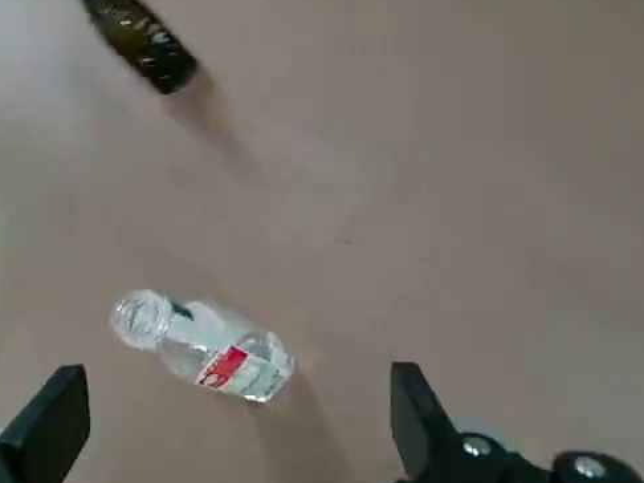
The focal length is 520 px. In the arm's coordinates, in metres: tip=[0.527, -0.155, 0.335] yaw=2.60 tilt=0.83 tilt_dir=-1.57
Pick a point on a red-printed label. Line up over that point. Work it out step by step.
Red-printed label: pixel (227, 362)
Where the gripper would land: (471, 454)
Offset right in the picture ≈ -0.161 m
Offset up in the picture ≈ 0.068 m
Picture right, in the arm's axes = (cos(yaw), sin(yaw)) = (cos(2.60), sin(2.60)) = (-0.857, 0.516)
Picture up, in the arm's axes = (-sin(yaw), cos(yaw)) = (-0.516, -0.857)
Move = offset right × picture right + offset up × picture up = -0.161 × (-0.857, 0.516) + 0.068 × (-0.516, -0.857) = (0.103, -0.141) m
Goal = tip + move = (0.527, -0.155) + (0.103, -0.141) = (0.630, -0.296) m
Distance to move = √(0.103² + (-0.141)²) = 0.175 m
Already lined up (within 0.02 m)? 0.175 ≥ 0.02, so no
